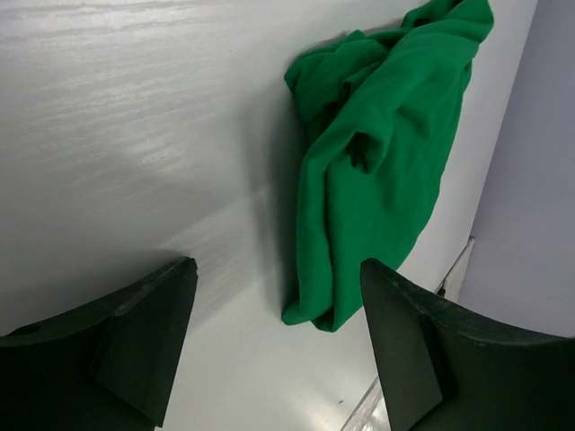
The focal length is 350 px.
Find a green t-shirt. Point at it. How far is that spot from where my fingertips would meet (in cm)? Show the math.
Where the fingertips would meet: at (276, 258), depth ~ 14.9 cm
Green t-shirt: at (377, 162), depth ~ 15.3 cm
Forward = object depth - fingertip depth = 15.3 - 14.9 = 0.4 cm
Right of the fingertips ~ 4.4 cm
Down from the fingertips ~ -4.2 cm
Total distance = sqrt(forward**2 + right**2 + down**2) = sqrt(0.4**2 + 4.4**2 + (-4.2)**2) = 6.1 cm
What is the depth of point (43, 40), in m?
0.09
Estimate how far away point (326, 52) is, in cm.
16.0
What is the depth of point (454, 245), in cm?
66.8
